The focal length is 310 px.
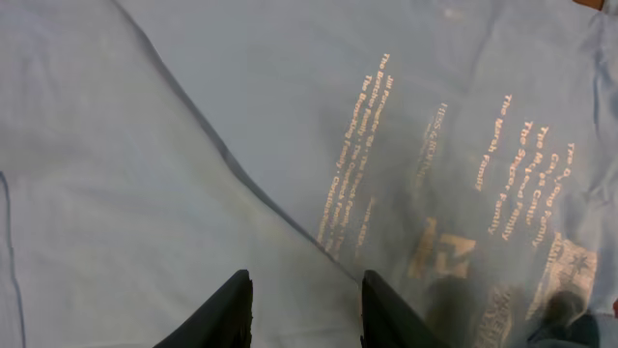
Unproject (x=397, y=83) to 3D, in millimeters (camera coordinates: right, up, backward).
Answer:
(67, 69, -238)

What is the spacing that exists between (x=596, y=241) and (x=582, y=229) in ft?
0.080

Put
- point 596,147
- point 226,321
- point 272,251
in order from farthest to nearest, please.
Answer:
1. point 596,147
2. point 272,251
3. point 226,321

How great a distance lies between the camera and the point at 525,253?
30.3 centimetres

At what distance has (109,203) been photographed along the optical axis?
201 millimetres

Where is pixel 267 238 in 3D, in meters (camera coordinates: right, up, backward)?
(-0.031, -0.047, -0.233)

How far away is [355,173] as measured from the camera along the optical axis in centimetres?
24.3

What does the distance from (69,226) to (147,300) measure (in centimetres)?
7.1

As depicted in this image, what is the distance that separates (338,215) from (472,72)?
15.9 cm

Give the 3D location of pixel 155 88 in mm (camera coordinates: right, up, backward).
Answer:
(-97, 54, -196)

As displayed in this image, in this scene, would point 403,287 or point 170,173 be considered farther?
point 403,287

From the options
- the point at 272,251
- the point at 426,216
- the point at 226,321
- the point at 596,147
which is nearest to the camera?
the point at 226,321

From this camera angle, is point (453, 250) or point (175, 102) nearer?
point (175, 102)

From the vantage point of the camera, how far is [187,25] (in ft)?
0.638

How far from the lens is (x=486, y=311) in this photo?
302 millimetres

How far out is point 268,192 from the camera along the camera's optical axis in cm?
22.8

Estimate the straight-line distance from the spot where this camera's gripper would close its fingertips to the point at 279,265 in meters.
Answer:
0.151

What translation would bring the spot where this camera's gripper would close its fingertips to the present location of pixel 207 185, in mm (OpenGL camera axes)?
(-69, 26, -120)

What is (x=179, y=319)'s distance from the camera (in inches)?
8.94

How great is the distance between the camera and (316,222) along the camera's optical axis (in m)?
0.241

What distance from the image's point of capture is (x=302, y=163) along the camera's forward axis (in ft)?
0.755

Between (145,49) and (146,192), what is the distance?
0.296 ft

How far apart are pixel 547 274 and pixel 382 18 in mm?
296

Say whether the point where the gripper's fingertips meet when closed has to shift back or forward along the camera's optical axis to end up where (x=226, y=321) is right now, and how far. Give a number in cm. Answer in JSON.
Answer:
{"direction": "back", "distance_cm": 2.7}

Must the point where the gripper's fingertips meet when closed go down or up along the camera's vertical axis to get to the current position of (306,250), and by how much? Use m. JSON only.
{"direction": "down", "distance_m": 0.025}

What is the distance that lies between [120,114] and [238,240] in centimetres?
11.3

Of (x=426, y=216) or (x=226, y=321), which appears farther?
(x=426, y=216)
